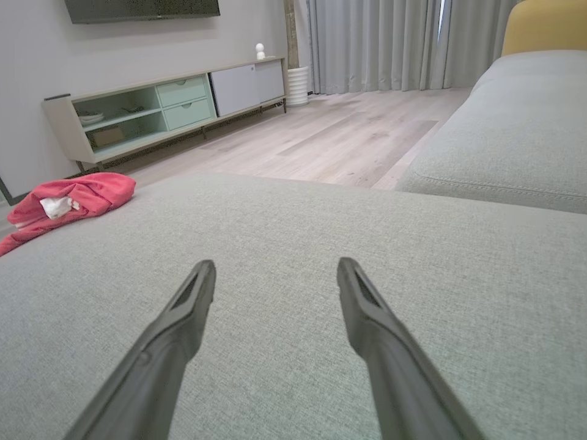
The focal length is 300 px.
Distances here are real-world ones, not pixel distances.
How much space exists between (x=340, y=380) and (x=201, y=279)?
0.119 meters

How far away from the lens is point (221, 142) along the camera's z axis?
2.386 m

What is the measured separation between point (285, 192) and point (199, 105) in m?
2.114

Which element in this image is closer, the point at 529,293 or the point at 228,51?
the point at 529,293

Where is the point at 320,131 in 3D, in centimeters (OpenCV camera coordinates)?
(19.2, -66.1, 232.3)

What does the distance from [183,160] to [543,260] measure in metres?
2.121

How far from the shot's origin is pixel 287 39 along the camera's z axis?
3.254m

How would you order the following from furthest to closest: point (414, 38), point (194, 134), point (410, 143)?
point (414, 38)
point (194, 134)
point (410, 143)

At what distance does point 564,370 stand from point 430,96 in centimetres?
330.2

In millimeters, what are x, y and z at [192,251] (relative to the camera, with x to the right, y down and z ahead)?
(-106, 33, 308)

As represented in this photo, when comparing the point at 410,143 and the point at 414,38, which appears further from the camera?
the point at 414,38

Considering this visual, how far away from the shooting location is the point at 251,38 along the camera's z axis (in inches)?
119.86

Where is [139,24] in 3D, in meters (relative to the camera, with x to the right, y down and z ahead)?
(-1.095, -1.397, 2.138)

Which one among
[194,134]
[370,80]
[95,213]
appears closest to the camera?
[95,213]

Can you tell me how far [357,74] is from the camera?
3693 millimetres

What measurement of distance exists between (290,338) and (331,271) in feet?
0.240

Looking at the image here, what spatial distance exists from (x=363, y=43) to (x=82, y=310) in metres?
3.973

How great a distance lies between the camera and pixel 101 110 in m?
1.960

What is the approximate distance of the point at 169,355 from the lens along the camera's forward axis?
0.067 m

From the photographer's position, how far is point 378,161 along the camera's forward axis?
160.1 centimetres

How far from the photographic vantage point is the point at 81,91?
1.905 metres

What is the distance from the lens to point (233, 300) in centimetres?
23.5

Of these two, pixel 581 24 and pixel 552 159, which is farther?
pixel 581 24
